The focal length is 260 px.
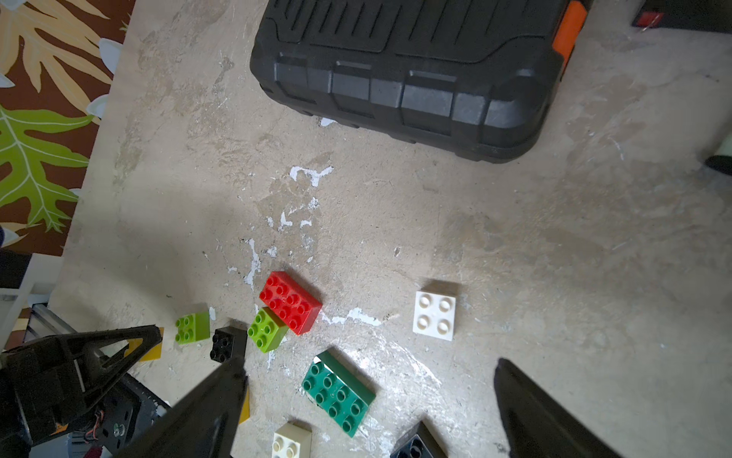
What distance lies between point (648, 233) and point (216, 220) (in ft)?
1.439

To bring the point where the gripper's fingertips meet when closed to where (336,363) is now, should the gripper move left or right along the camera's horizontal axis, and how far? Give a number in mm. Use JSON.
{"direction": "left", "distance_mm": 27}

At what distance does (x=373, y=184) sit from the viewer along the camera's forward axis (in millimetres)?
270

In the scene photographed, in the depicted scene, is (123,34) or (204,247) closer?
(204,247)

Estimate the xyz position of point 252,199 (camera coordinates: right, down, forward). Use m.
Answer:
(-0.144, -0.035, 0.333)

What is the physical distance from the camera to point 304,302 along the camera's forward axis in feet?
0.850

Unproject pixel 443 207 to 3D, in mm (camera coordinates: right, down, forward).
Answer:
(74, -18, 238)

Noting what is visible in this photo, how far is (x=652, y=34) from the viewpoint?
0.197m

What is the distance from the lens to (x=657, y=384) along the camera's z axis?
169mm

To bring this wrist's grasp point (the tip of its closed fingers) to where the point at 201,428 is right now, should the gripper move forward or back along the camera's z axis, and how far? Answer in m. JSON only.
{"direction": "back", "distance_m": 0.021}

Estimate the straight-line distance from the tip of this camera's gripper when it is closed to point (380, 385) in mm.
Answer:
166

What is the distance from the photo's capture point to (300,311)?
25.6cm

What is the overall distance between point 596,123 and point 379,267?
209mm

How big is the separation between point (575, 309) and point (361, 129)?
24.3 centimetres

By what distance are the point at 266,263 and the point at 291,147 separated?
0.137 meters

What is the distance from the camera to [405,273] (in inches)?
9.59

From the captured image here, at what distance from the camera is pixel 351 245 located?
269 mm

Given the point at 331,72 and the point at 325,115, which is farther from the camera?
the point at 325,115

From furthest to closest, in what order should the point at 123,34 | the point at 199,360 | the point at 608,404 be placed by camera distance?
the point at 123,34, the point at 199,360, the point at 608,404

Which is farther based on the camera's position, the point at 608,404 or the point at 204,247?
the point at 204,247

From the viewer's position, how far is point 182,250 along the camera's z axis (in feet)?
1.221

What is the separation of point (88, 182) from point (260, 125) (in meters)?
0.446

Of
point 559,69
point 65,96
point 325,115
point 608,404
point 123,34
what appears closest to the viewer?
point 559,69

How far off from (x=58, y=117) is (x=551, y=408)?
0.835 metres

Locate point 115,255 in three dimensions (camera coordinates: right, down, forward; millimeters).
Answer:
(-424, 44, 438)

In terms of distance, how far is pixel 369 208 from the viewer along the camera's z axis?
268 mm

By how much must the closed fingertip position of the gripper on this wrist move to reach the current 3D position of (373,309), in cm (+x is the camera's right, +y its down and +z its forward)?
(0.9, 2.3, 15.5)
